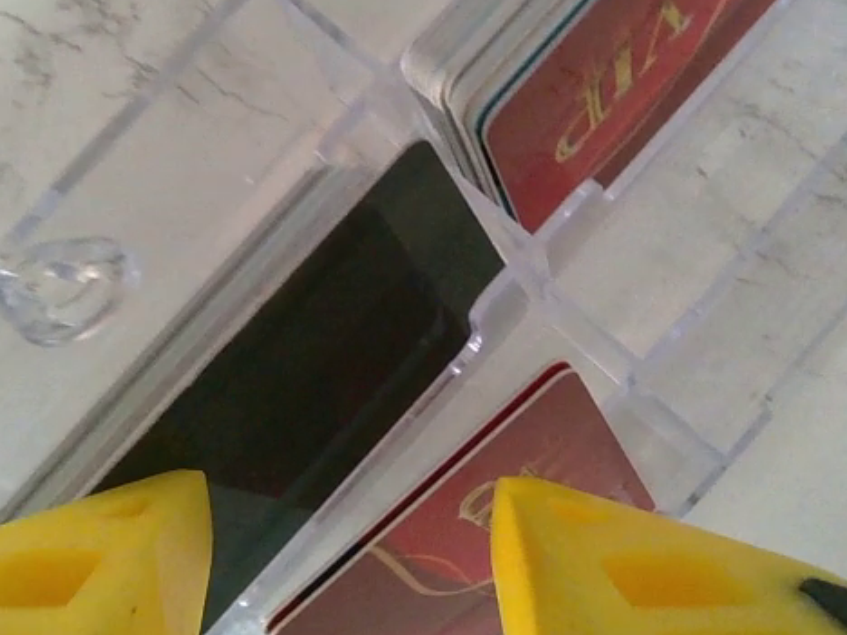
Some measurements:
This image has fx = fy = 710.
Give the two-axis move, ignoring depth, that centers the gripper on the thin credit card near column 366, row 324.
A) 0 cm right and 2 cm up
B) 0 cm right and 2 cm down
A
How much further along its pointing direction must the tool tip go to reach the level of the thin credit card near column 366, row 324 (centimeters)? Round it.
1 cm
